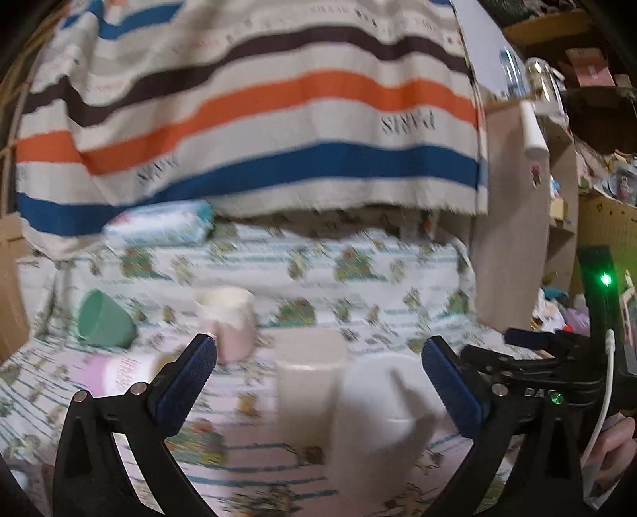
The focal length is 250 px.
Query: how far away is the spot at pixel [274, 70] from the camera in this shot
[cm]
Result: Its depth is about 33.3 centimeters.
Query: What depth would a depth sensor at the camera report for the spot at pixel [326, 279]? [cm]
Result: It's 42.7 centimeters away.
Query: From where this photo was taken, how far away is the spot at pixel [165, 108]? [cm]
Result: Looks like 33.9 centimeters.
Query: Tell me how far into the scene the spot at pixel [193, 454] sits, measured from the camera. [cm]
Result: The spot at pixel [193, 454] sits about 15.6 centimeters away.
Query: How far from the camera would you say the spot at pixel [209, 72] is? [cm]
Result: It's roughly 33.9 centimeters from the lens.
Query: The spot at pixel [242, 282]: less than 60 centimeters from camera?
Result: Yep.
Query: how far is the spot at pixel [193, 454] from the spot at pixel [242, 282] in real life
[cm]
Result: Best guess: 27.9 centimeters.
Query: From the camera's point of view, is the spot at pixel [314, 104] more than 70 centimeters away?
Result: Nope.
